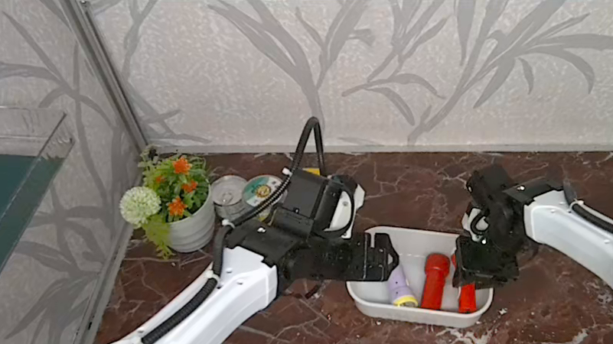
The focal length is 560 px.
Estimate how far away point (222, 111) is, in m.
1.199
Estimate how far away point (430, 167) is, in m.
1.212
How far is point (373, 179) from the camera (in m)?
1.189
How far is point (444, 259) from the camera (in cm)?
99.6
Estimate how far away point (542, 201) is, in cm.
72.5
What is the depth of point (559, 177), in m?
1.201
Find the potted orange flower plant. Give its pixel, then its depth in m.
(174, 205), 0.969 m
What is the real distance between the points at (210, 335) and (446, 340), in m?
0.525
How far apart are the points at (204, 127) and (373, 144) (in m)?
0.370
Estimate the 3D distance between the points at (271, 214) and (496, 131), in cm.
70.5
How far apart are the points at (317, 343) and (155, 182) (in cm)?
38.8
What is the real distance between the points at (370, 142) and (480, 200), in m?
0.480
